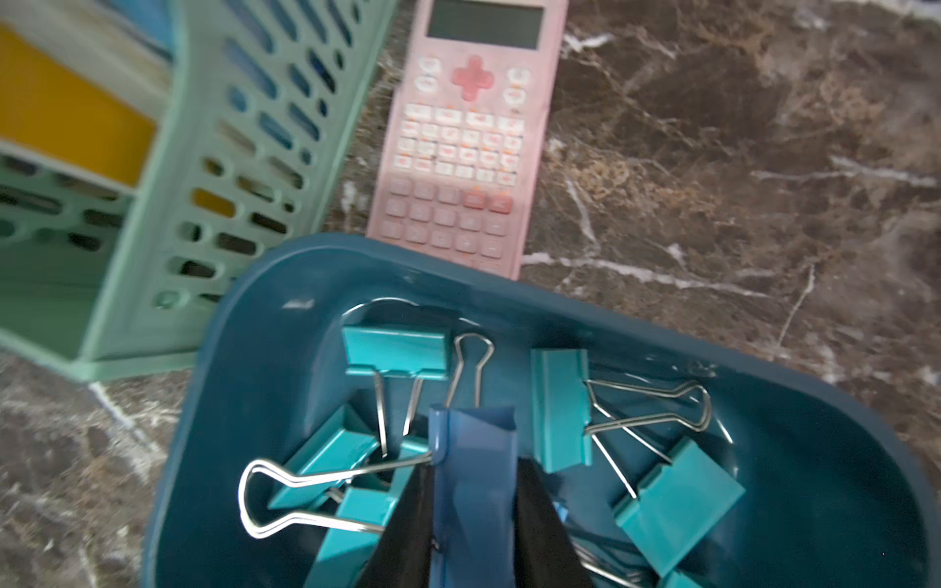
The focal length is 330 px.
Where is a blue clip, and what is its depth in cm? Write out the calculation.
Location: (560, 366)
Edges: (533, 411), (590, 409)
Size in the image = √((590 - 533)² + (411 - 409)²) = 57 px
Real size ≈ 2.7 cm
Depth = focal length · real size / size in the image = 330 · 2.7 / 57 = 15.6 cm
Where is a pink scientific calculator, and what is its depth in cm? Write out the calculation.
Location: (456, 186)
Edges: (391, 111), (542, 140)
Size in the image = √((542 - 391)² + (140 - 111)²) = 154 px
Real size ≈ 8.0 cm
Depth = focal length · real size / size in the image = 330 · 8.0 / 154 = 17.1 cm
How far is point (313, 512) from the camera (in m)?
0.15
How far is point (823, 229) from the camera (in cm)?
16.3
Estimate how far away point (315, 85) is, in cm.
15.4
